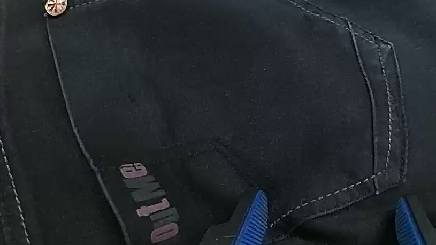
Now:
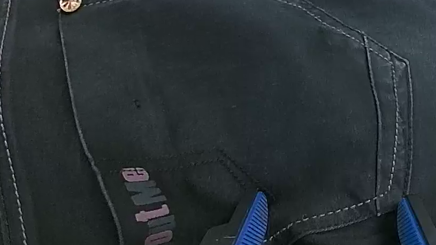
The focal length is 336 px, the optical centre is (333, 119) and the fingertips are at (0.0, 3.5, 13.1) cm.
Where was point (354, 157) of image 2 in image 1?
[350, 135]
